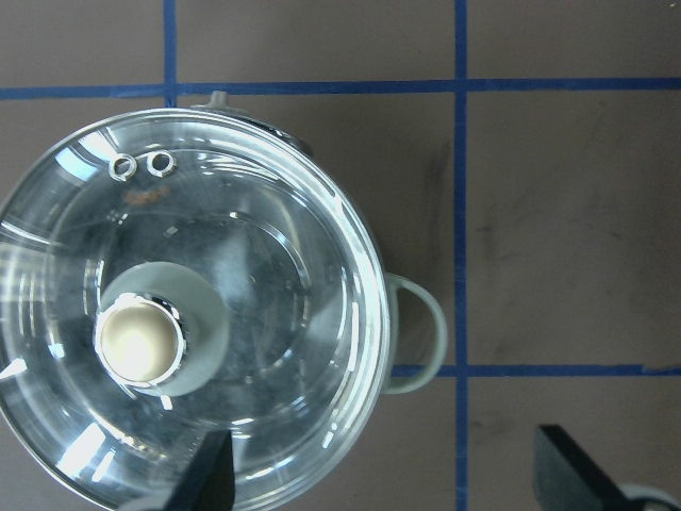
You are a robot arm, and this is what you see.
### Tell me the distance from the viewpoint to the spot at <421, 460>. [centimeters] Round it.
The camera is 43 centimeters from the spot at <421, 460>.

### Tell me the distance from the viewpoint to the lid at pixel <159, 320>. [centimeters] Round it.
The camera is 24 centimeters from the lid at pixel <159, 320>.

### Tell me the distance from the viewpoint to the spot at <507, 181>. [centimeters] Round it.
The camera is 41 centimeters from the spot at <507, 181>.

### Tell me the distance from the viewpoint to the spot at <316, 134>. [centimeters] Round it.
The camera is 41 centimeters from the spot at <316, 134>.

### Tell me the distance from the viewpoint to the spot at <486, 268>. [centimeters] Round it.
The camera is 42 centimeters from the spot at <486, 268>.

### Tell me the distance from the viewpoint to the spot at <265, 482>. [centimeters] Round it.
The camera is 29 centimeters from the spot at <265, 482>.

